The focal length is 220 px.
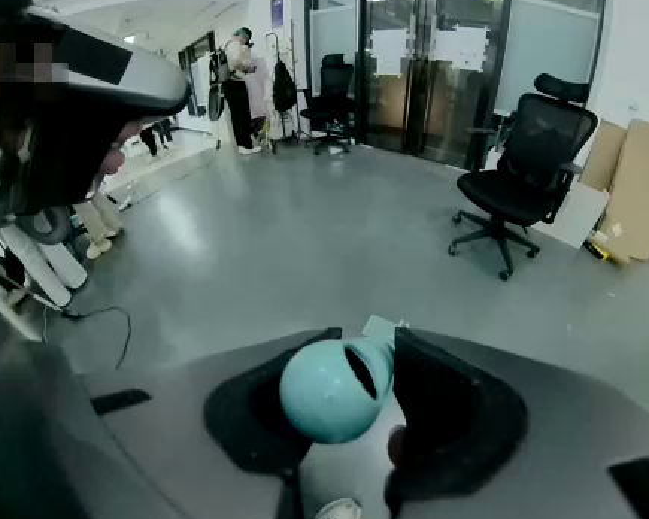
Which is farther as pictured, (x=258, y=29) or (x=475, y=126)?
(x=258, y=29)

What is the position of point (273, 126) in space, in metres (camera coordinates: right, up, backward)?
(-0.730, 1.693, -2.649)

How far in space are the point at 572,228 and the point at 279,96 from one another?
332.8 centimetres

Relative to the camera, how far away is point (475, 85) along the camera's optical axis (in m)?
1.487

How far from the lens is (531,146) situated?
2.916 ft

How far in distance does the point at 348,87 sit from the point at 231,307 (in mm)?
2628

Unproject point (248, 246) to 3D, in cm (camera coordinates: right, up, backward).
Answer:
(-52.7, 7.8, -158.1)

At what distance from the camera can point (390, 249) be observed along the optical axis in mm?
1420

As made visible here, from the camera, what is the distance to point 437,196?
5.929 feet

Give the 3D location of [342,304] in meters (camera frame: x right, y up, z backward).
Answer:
(0.089, -0.238, -1.191)

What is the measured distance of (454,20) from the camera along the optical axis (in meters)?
1.177

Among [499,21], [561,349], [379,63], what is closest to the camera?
[561,349]

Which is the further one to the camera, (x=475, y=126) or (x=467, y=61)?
(x=475, y=126)

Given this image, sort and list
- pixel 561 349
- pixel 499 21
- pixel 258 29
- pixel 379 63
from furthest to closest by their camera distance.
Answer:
1. pixel 258 29
2. pixel 379 63
3. pixel 499 21
4. pixel 561 349

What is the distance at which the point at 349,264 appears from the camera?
4.515 ft

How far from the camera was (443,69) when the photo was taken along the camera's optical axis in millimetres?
1578

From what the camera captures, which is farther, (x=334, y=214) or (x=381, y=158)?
(x=381, y=158)

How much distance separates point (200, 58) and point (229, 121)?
2.070 m

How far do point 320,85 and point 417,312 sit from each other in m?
2.955

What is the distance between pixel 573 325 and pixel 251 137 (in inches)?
147.62

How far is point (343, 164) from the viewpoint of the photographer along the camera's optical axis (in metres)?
2.386

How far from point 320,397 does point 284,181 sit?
2.333 metres

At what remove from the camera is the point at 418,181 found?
202.7 cm
